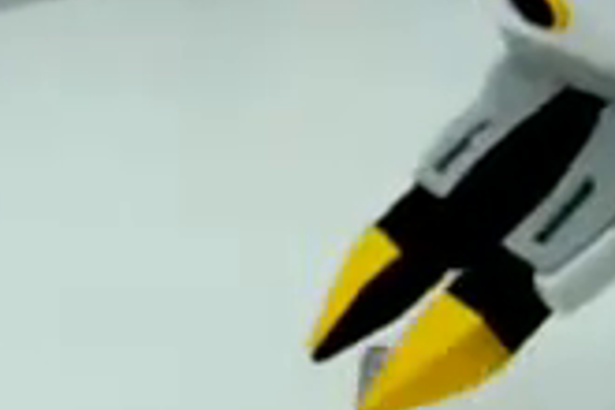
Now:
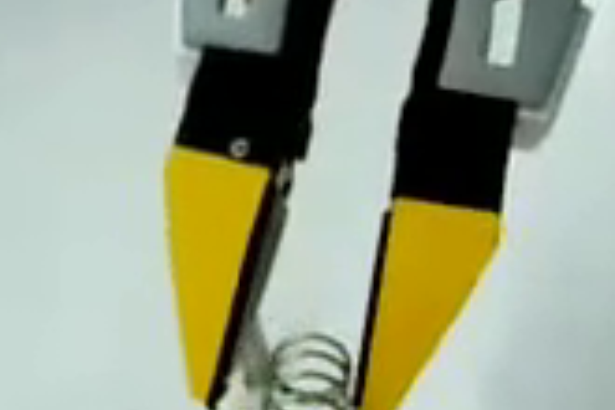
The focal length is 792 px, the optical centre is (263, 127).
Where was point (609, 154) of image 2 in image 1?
out of view
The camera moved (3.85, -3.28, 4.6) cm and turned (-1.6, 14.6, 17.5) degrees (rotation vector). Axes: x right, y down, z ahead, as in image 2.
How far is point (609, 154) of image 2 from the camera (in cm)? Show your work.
Same point in image 1: out of view, so can't triangulate
Estimated depth: about 47.0 cm
